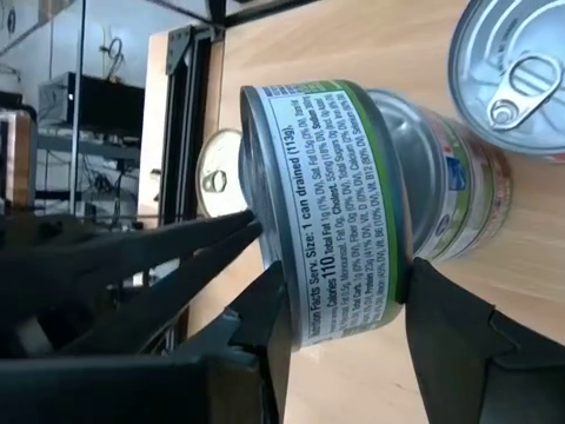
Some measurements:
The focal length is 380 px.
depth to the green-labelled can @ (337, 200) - 3.5 inches.
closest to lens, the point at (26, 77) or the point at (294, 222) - The point at (294, 222).
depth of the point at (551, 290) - 7.4 inches.
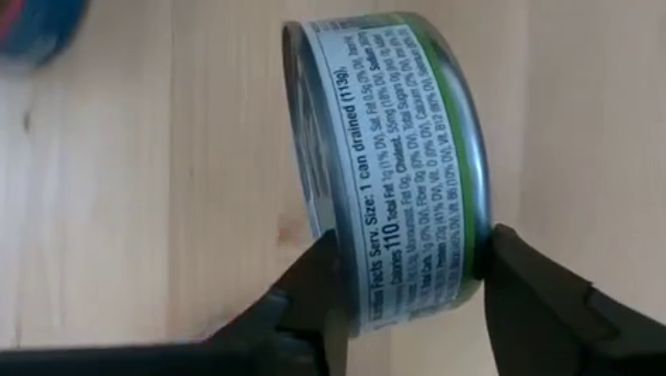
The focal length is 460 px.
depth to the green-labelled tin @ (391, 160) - 3.5 inches.
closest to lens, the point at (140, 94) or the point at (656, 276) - The point at (656, 276).
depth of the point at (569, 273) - 3.1 inches.
